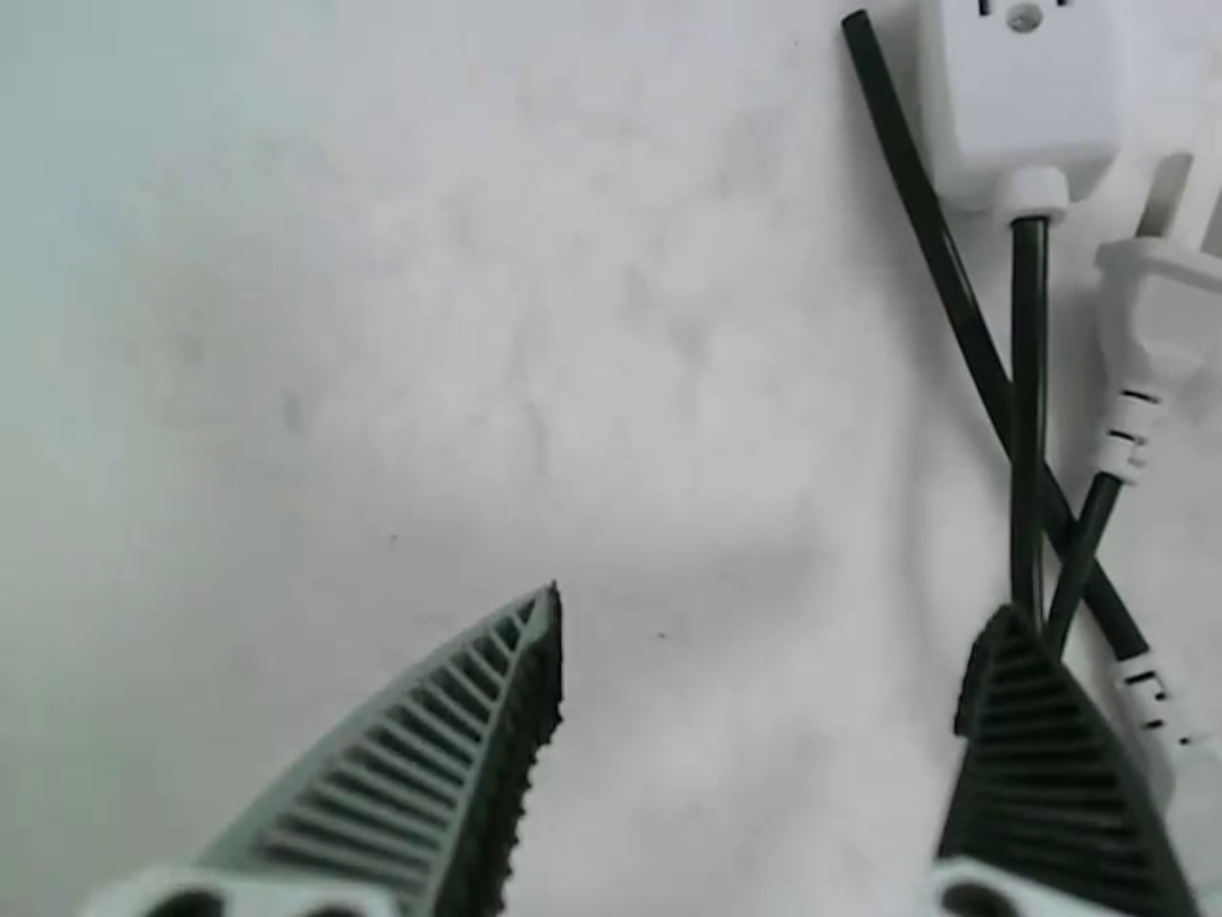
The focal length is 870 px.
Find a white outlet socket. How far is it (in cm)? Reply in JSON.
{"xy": [1022, 86], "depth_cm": 12.6}
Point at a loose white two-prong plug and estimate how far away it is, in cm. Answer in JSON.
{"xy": [1156, 316], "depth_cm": 13.0}
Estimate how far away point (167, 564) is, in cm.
16.4
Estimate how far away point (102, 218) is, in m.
0.17
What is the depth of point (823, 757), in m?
0.14
